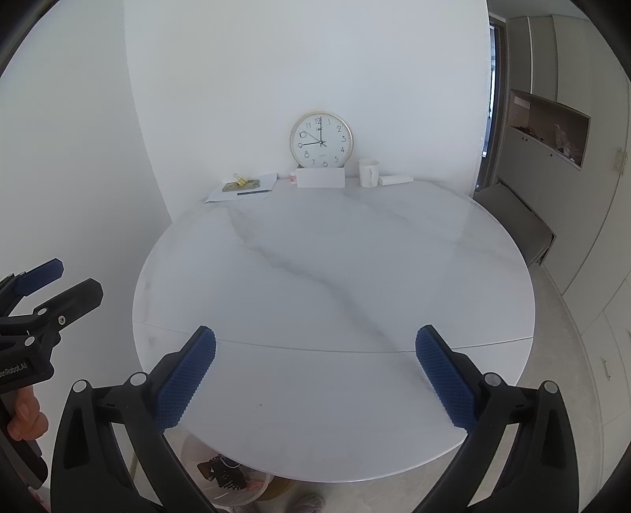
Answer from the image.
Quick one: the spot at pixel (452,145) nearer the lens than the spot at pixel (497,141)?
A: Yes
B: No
A
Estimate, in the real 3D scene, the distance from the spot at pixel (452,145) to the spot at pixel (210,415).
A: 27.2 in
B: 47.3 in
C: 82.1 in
B
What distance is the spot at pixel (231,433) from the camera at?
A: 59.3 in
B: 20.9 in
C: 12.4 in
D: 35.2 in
C
